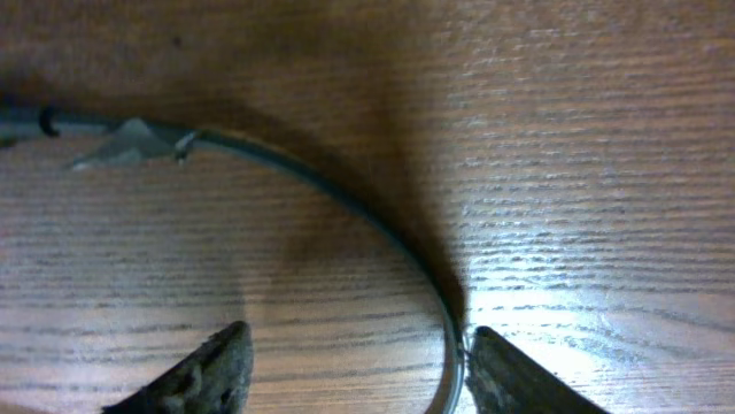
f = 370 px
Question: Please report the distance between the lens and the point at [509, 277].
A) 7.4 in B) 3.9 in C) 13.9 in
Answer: B

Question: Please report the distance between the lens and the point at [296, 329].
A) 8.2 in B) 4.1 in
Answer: B

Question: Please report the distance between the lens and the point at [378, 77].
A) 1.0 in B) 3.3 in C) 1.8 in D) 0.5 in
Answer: B

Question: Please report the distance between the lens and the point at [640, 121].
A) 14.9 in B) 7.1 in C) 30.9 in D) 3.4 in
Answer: D

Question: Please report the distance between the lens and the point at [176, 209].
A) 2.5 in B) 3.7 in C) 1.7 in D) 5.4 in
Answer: B

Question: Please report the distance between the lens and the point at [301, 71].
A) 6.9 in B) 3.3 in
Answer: B

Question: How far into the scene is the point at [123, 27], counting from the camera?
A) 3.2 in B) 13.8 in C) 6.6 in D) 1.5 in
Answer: A

